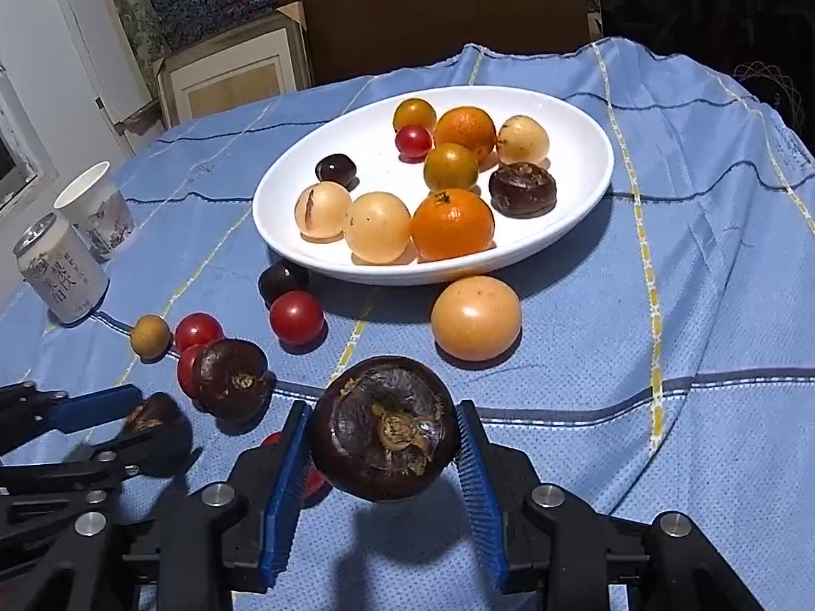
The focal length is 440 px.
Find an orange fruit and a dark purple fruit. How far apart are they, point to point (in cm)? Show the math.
Orange fruit: at (451, 223), depth: about 22.0 cm
Dark purple fruit: at (383, 435), depth: about 10.6 cm
Gap in the image plane: about 8.1 cm
Depth gap = 22.0 - 10.6 = 11.4 cm
Straight-line distance = sqrt(gap in the image plane^2 + depth gap^2) = sqrt(8.1^2 + 11.4^2) = 14.0 cm
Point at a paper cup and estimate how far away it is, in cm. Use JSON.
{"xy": [95, 207], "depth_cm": 35.3}
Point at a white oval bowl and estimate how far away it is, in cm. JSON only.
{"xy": [582, 162], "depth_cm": 27.5}
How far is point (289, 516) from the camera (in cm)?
8.1
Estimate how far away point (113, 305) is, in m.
0.331
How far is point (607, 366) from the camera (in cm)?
18.4
